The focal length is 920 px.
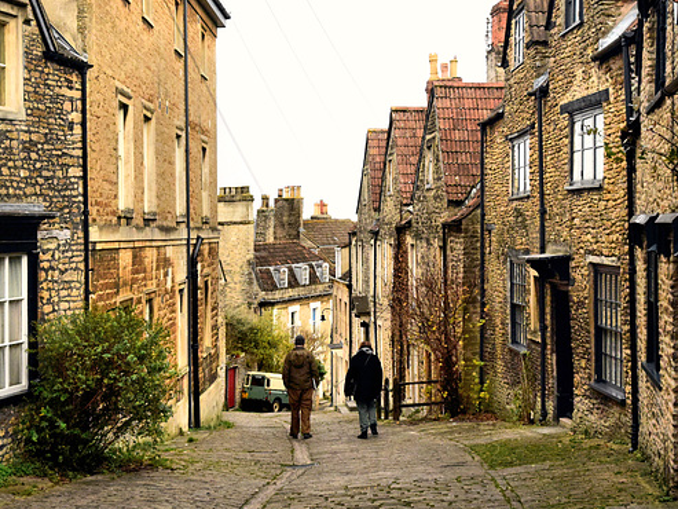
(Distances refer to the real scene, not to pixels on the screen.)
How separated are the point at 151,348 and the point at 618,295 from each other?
6920 mm

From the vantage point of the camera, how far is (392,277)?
95.4ft

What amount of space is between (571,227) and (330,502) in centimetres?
728

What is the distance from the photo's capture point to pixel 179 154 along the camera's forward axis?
21.0 meters

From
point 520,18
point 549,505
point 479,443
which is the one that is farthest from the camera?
point 520,18

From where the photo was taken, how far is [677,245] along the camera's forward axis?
8682 mm

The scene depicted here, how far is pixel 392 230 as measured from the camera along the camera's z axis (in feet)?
102

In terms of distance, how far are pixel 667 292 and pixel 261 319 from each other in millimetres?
40933

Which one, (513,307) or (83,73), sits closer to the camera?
(83,73)

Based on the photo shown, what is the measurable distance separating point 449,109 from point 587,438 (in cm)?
1230

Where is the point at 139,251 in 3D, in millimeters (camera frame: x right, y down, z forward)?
(-3663, -63, 17022)

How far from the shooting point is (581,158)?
15.5 metres

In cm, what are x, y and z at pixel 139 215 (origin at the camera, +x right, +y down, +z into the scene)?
(-370, -73, 1719)

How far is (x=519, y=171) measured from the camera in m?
19.4

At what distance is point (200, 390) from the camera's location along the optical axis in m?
22.6

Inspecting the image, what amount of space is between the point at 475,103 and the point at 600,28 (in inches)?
412

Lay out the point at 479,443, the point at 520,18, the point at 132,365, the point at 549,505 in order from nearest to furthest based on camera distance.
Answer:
the point at 549,505 → the point at 132,365 → the point at 479,443 → the point at 520,18

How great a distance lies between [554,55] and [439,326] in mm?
7002

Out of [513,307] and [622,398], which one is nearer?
[622,398]

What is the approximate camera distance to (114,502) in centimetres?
1046

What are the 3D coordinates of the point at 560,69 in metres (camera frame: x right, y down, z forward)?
(3.94, -3.29, 16.36)

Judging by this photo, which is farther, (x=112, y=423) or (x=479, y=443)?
(x=479, y=443)

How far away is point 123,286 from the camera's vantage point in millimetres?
15664
